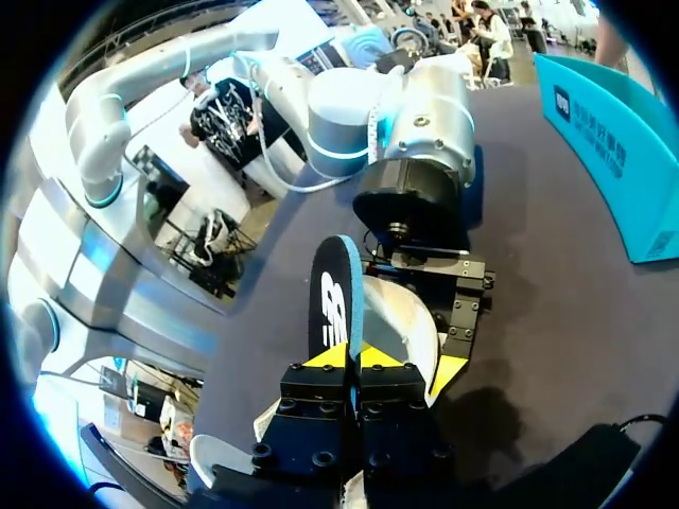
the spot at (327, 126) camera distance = 0.230m.
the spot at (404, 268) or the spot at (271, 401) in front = The spot at (404, 268).
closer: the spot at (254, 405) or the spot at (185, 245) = The spot at (254, 405).
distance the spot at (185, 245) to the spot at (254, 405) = 2.469m.
